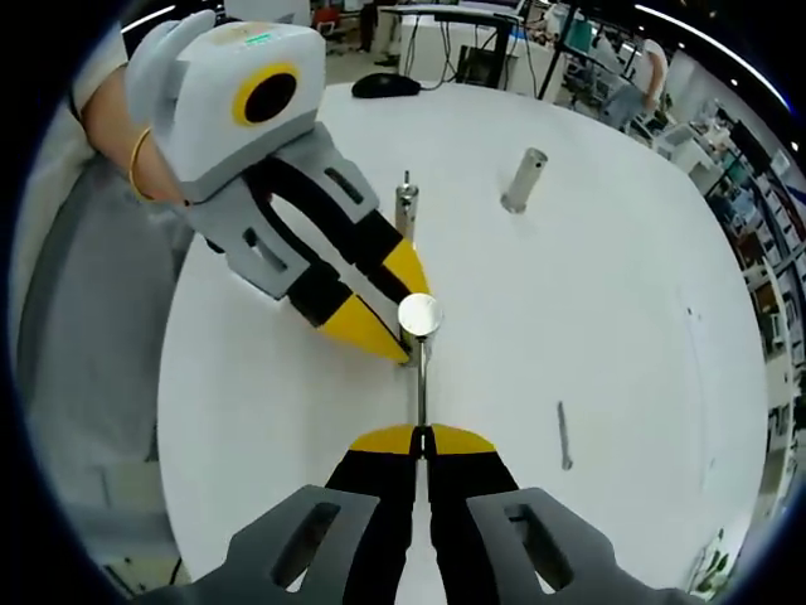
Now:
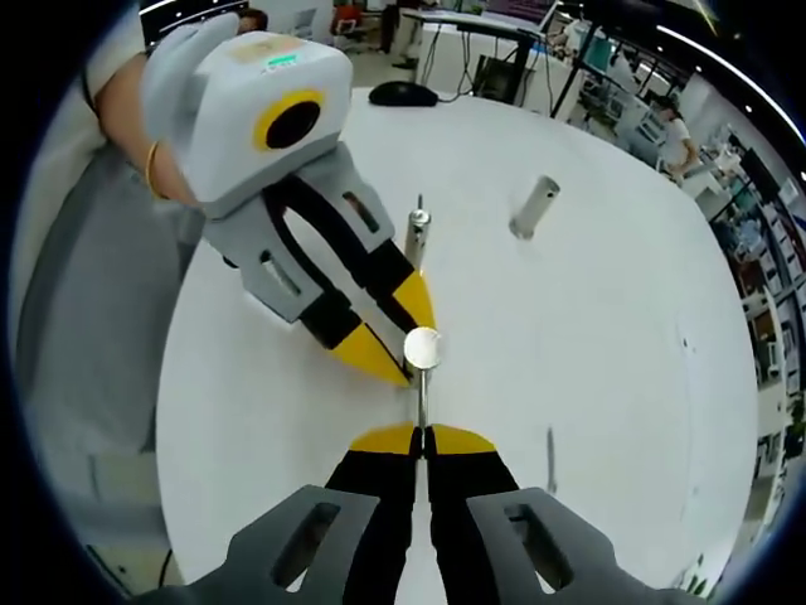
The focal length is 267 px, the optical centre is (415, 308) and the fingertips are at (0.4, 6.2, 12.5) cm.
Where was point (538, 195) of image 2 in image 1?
[526, 167]
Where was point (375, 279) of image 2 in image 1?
[364, 251]
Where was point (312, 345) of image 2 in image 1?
[308, 333]
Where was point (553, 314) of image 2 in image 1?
[552, 285]
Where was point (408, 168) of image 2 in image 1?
[394, 155]
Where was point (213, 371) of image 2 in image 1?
[211, 369]
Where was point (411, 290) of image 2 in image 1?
[402, 258]
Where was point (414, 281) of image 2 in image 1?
[405, 250]
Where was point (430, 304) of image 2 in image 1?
[423, 273]
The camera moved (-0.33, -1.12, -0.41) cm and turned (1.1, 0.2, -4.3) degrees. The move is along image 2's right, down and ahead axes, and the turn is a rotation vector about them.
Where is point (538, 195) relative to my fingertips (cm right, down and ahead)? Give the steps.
Same point in image 1: (526, 167)
Lens distortion: too large to triangulate
Depth by eye ≈ 19.3 cm
Right of the camera ≈ 10.3 cm
Down from the camera ≈ -9.5 cm
From the fingertips = (right, down, depth) − fingertips = (10.3, -9.5, 19.3) − (0.4, 6.2, 12.5) = (9.9, -15.7, 6.8) cm
Would the fingertips close on that exact spot? no
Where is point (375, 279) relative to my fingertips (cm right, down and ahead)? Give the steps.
Same point in image 1: (364, 251)
Lens distortion: small
Without the rotation = (364, 251) rotated by (-1.1, -0.2, 4.3) degrees = (367, 253)
Parallax in y = 253 − 279 = -26 px
Pixels from centre = 253 − 308 = -55 px
Depth = (focal length × move down − pixels from centre × move ahead) / parallax = (267 × (-1.12) − (-55) × (-0.41)) / (-26) = (-299.04 − 22.55) / (-26) = -321.59 / (-26) = 12.4 cm
Right of the camera = (x − centre x) × depth / focal length = (375 − 415) × 12.4 / 267 = -1.9 cm
Down from the camera = (y − centre y) × depth / focal length = (279 − 308) × 12.4 / 267 = -1.3 cm
From the fingertips = (right, down, depth) − fingertips = (-1.9, -1.3, 12.4) − (0.4, 6.2, 12.5) = (-2.3, -7.5, -0.1) cm
Would the fingertips close on that exact spot? no
